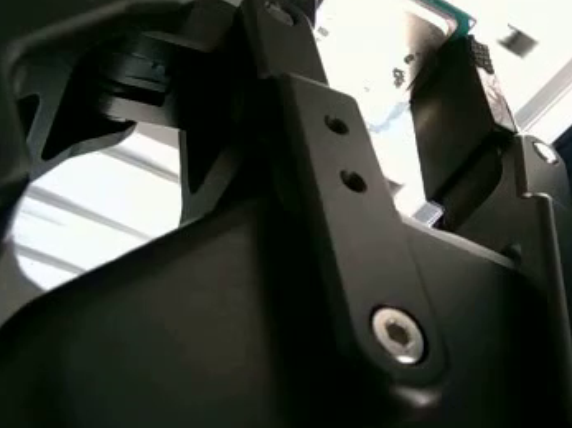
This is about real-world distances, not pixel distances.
the point at [253, 30] to the point at [81, 144] straight line: 3.3 cm
closer to viewer the cpu located at [378, 12] vs the point at [81, 144]: the point at [81, 144]
farther from lens, the point at [253, 30] or the point at [93, 203]: the point at [93, 203]
distance camera to the point at [325, 10]: 14.3 cm
